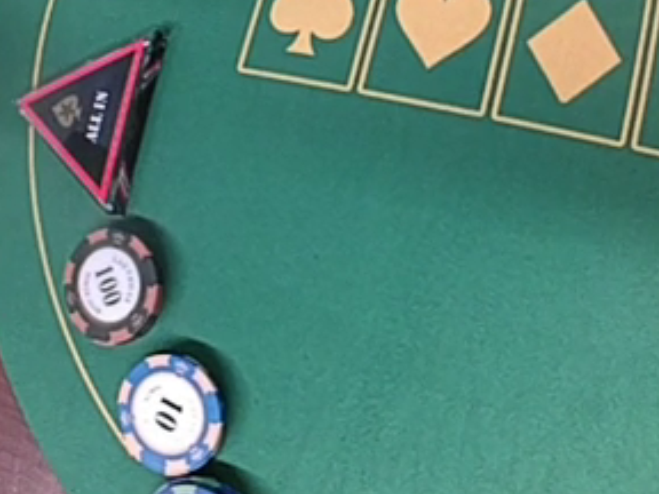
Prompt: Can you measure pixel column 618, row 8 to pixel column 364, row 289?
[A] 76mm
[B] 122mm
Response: B

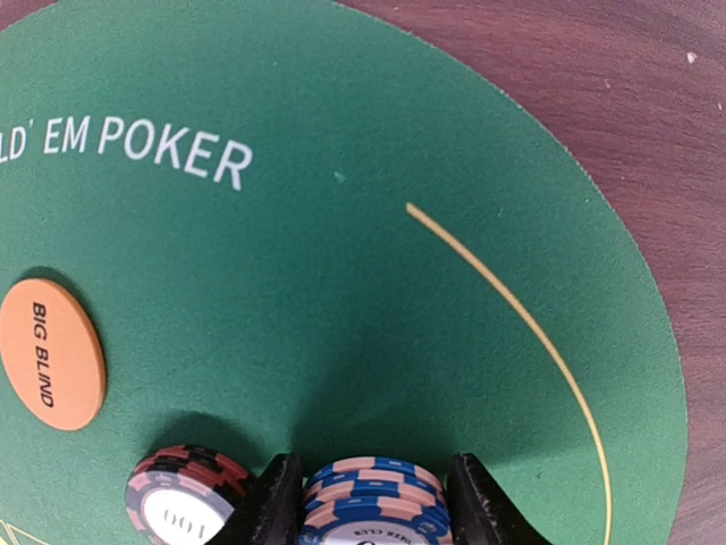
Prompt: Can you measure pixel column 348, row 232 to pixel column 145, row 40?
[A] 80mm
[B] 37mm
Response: A

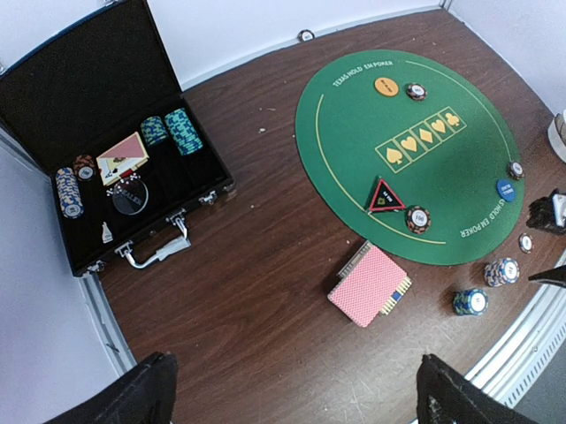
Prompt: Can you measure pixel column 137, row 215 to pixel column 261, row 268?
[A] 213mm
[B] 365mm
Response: A

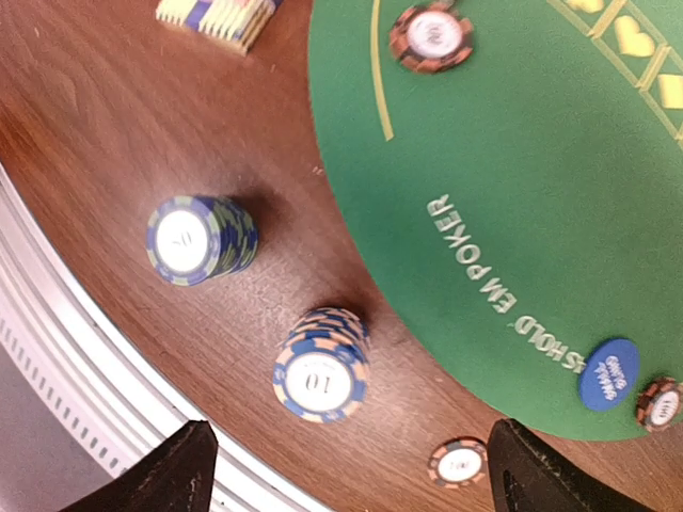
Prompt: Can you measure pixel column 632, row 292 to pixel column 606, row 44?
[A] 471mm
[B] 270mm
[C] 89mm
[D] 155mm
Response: D

